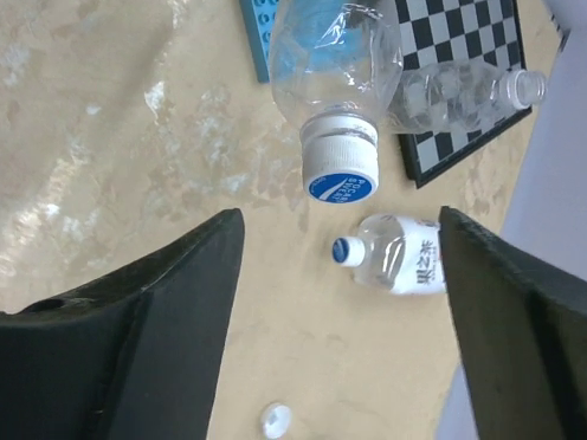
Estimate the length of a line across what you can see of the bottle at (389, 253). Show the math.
Real size ≈ 7.8 cm
Edge pixels: (389, 215), (389, 291)
Size in pixels = 291 - 215 = 76 px
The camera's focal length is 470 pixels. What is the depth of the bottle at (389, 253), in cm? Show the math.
Distance = focal length * real size / size in pixels = 470 * 7.8 / 76 = 48.2 cm
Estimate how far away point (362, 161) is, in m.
0.175
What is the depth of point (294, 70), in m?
0.193
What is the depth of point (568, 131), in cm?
79.5
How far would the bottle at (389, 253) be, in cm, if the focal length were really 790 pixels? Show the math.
Distance = focal length * real size / size in pixels = 790 * 7.8 / 76 = 81.1 cm
